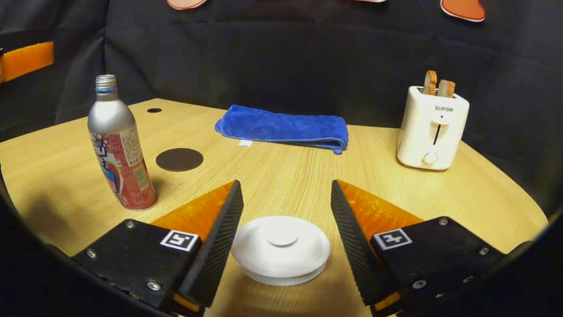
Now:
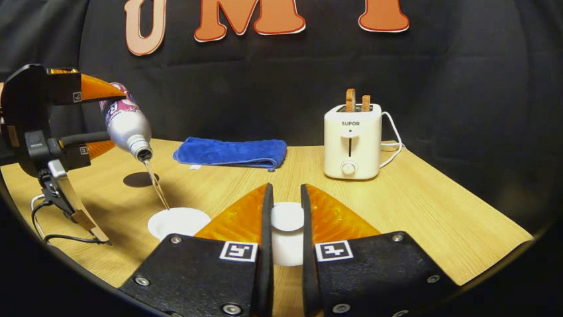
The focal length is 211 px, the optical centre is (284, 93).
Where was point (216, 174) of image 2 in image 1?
[275, 154]
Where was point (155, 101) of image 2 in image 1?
[194, 61]
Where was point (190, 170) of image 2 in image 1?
[240, 147]
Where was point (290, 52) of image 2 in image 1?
[365, 22]
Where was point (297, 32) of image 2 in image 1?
[379, 2]
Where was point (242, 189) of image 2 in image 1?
[313, 174]
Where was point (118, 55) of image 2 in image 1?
[154, 10]
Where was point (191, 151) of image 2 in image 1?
[239, 123]
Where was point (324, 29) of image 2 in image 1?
[405, 4]
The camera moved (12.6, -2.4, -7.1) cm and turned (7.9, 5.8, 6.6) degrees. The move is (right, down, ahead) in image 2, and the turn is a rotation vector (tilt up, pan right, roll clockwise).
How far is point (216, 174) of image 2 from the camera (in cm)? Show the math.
Match in image 1: (275, 154)
Lens distortion: too large to triangulate
Estimated depth ≈ 46.8 cm
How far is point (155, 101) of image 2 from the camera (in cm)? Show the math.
Match in image 1: (194, 61)
Lens distortion: too large to triangulate
Estimated depth ≈ 71.1 cm
